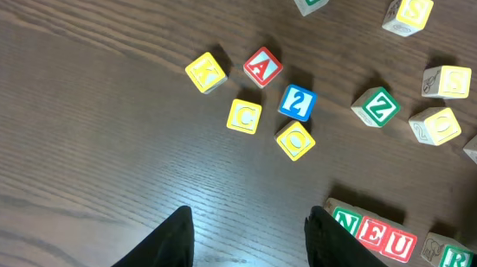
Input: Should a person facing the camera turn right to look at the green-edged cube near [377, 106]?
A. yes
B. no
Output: B
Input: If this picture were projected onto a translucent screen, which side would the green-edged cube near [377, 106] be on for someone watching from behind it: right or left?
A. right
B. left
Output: B
